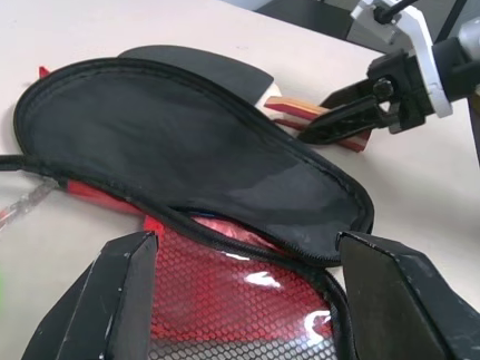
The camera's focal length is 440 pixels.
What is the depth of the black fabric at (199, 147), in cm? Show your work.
Actual size ≈ 27.4 cm
Opposite edges: (32, 85), (372, 213)
Apparent size = √((372 - 32)² + (213 - 85)²) = 363 px
Depth = focal length · actual size / apparent size = 440 · 27.4 / 363 = 33.2 cm
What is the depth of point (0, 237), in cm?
23.5
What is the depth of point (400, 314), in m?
0.072
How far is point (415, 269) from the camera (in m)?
0.075
